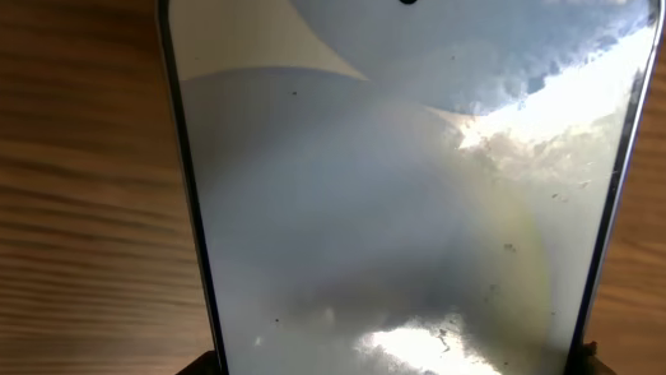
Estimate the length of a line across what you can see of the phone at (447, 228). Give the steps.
Physical size ≈ 7.6 cm
Endpoints: (194, 228), (610, 228)
Apparent size = 610 − 194 = 416 px
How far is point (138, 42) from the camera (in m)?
0.12
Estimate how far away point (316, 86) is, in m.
0.06
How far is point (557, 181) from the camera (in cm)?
7.1
